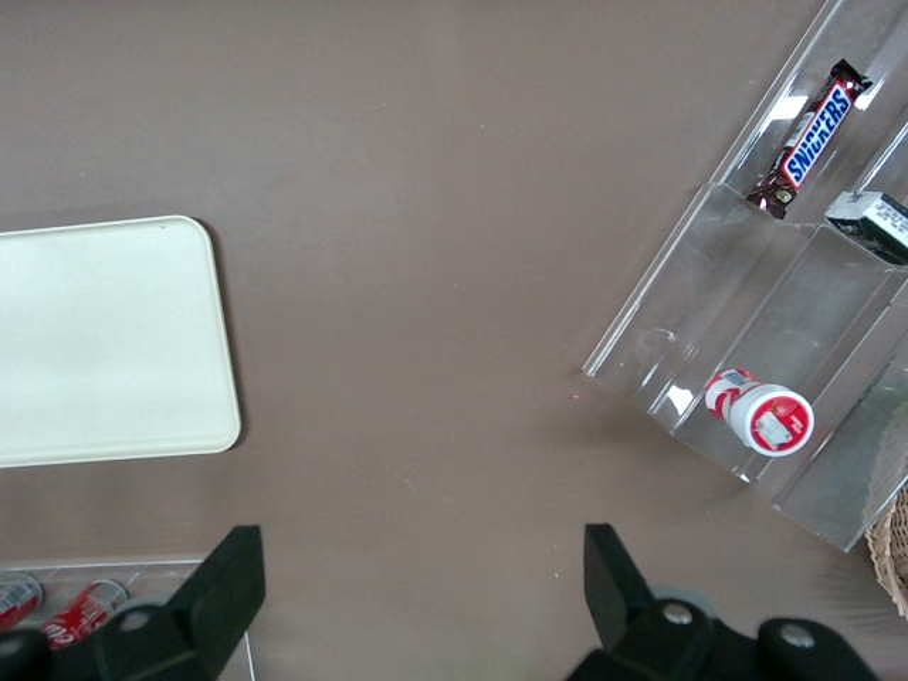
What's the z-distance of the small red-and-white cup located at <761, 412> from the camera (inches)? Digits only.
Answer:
16
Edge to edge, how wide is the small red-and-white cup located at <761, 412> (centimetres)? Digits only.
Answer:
5
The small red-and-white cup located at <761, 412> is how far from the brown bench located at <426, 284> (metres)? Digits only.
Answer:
0.33
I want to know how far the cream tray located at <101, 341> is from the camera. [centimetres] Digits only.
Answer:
62
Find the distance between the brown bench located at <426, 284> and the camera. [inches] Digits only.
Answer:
23
